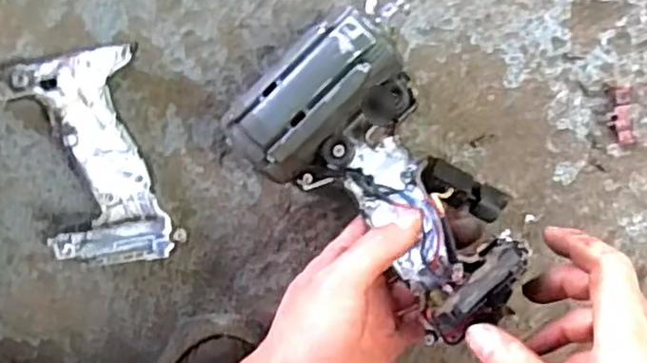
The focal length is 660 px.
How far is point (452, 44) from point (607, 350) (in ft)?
0.758

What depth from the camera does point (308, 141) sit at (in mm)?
408

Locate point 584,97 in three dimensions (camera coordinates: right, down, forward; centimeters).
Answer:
(18.3, -5.9, 46.6)

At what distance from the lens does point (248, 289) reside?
1.604 feet

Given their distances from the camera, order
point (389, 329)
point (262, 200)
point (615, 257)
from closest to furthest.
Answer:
point (615, 257) → point (389, 329) → point (262, 200)

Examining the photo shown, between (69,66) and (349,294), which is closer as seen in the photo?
(349,294)

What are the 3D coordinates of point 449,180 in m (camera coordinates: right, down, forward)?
(0.085, -0.001, 0.447)

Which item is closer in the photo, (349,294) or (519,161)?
(349,294)

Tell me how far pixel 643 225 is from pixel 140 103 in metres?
0.371

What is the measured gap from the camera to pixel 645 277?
19.05 inches

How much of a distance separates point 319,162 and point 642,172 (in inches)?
9.29

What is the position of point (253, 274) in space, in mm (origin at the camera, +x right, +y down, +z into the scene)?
(-51, 68, 488)

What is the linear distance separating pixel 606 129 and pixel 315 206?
0.700ft

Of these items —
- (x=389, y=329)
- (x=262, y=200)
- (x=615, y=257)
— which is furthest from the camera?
(x=262, y=200)

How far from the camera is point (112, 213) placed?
45.8 centimetres

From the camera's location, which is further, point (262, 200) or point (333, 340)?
point (262, 200)

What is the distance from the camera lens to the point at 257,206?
1.580 feet

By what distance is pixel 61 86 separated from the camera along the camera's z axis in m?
0.455

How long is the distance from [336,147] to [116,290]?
0.670 ft

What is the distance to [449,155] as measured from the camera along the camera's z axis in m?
0.473

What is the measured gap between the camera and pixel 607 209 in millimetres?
477

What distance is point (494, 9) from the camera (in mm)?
458
